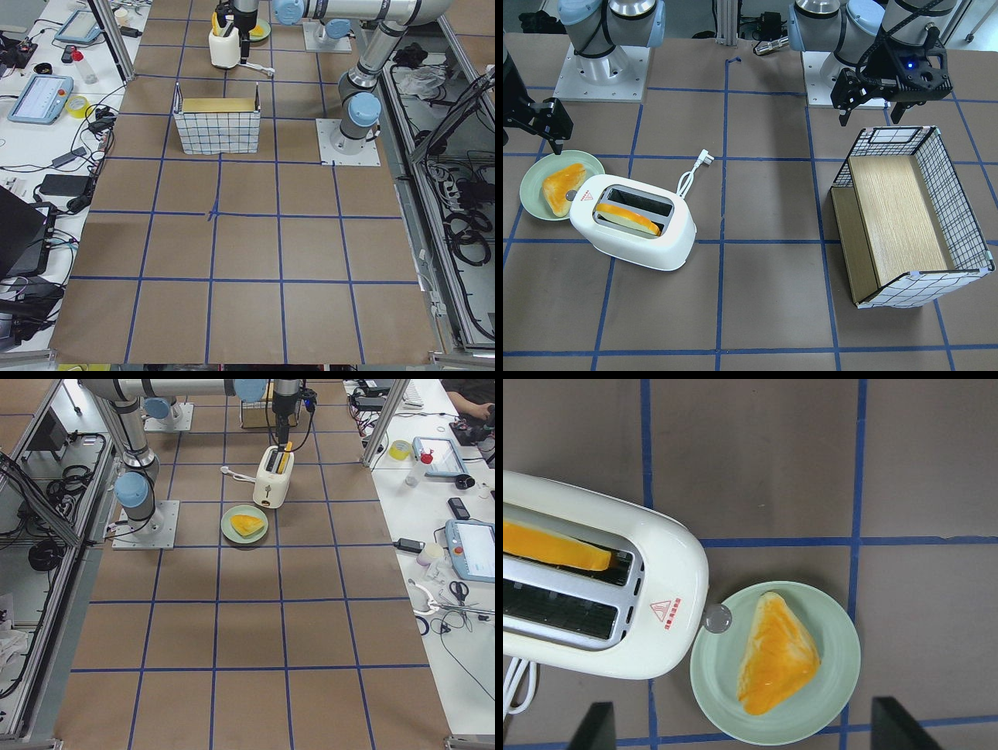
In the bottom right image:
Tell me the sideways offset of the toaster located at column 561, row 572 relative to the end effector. left 0.120 m
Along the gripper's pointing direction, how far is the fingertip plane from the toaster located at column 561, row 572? 0.151 m
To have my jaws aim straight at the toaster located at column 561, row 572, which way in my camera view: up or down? up
